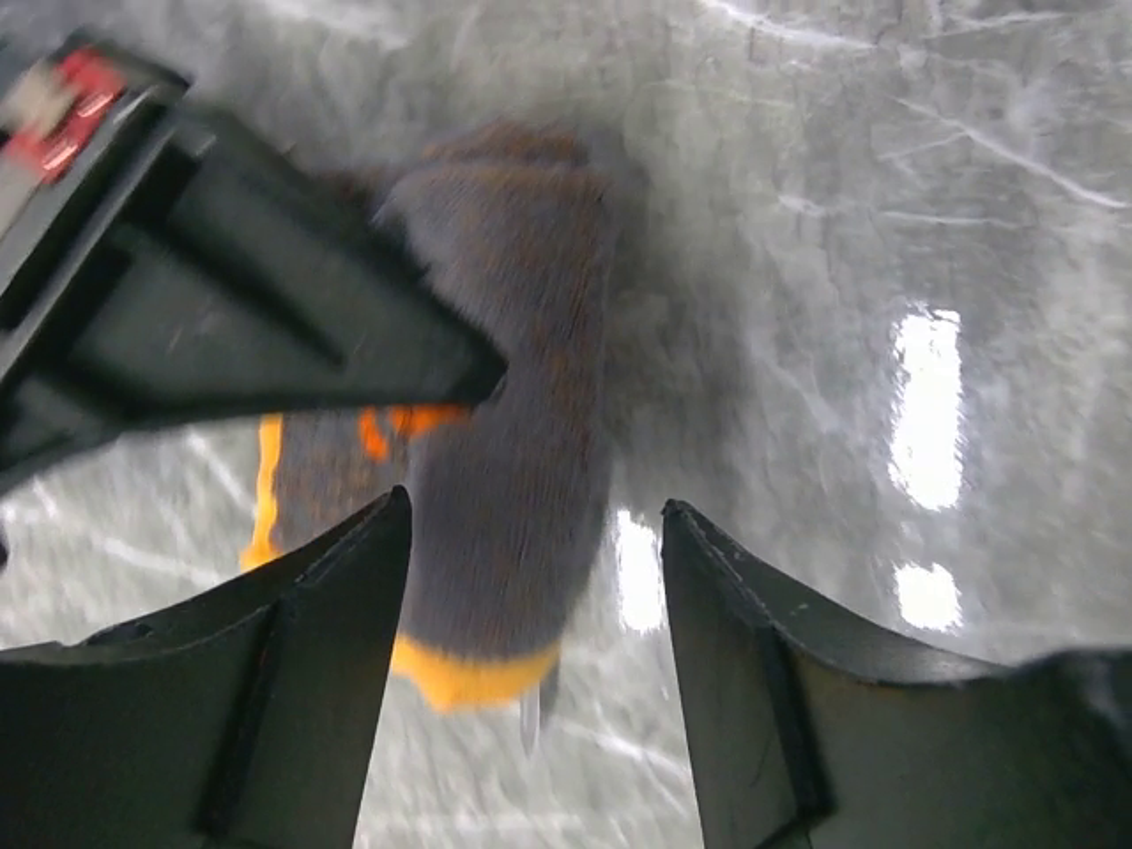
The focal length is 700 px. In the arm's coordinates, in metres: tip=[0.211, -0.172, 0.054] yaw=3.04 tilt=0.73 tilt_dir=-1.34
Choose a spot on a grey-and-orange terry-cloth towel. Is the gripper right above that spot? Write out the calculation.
Grey-and-orange terry-cloth towel: pixel (501, 207)
Spot straight below the gripper: (551, 497)
Error right in the image ~ -0.011 m
Error up in the image ~ 0.064 m
Image right, in the arm's axes = (cos(yaw), sin(yaw)) = (cos(3.04), sin(3.04)) = (-0.995, 0.101)
Image up, in the arm's axes = (-sin(yaw), cos(yaw)) = (-0.101, -0.995)
Move = error right * image right + error up * image up = -0.011 * (-0.995, 0.101) + 0.064 * (-0.101, -0.995) = (0.004, -0.065) m
Goal = tip + move = (0.211, -0.172) + (0.004, -0.065) = (0.215, -0.237) m
Length of the move = sqrt(0.004**2 + (-0.065)**2) = 0.065 m
Lined up (within 0.02 m)? 0.065 >= 0.02, so no
